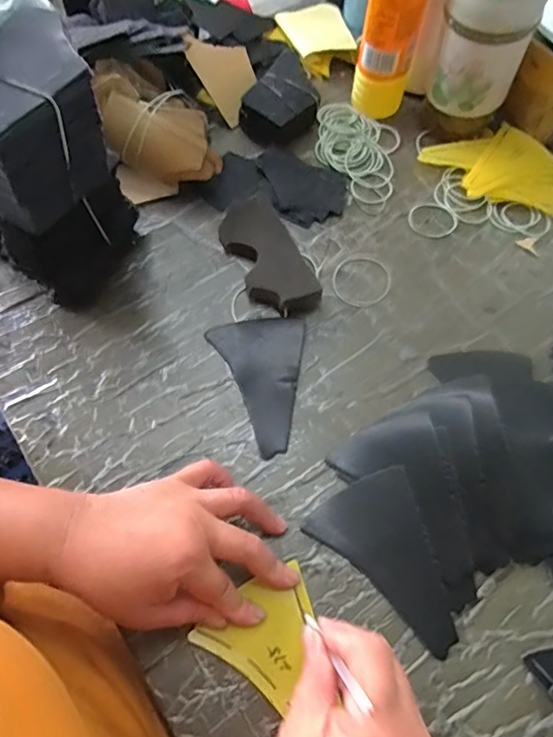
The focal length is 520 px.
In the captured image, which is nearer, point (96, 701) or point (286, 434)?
point (96, 701)

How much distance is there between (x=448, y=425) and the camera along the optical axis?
395 millimetres

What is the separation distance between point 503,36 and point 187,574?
50.1 cm

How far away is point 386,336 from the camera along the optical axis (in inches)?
17.84

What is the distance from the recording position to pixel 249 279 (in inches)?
18.15

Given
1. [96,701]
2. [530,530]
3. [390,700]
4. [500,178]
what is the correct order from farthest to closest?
[500,178], [530,530], [96,701], [390,700]

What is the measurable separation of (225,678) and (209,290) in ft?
1.012

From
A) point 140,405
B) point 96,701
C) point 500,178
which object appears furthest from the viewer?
point 500,178

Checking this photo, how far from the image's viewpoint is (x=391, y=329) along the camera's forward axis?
456mm

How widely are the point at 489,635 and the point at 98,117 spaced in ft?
1.428

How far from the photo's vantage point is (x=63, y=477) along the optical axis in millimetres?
390

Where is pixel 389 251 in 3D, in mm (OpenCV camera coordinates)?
(107, -111, 496)

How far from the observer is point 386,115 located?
1.876ft

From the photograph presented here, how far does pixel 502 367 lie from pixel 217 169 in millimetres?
315

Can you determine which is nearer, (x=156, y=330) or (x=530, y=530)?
(x=530, y=530)

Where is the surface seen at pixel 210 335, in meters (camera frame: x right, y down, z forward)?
(-0.058, -0.028, 0.452)

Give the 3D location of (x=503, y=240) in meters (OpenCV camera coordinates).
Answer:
(0.216, -0.122, 0.501)

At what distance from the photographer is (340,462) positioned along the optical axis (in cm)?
40.1

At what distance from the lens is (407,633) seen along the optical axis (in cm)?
35.1

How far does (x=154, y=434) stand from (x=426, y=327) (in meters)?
0.250

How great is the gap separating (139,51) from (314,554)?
1.484 feet

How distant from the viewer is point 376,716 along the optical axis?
0.232 meters

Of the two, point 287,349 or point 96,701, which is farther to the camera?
point 287,349
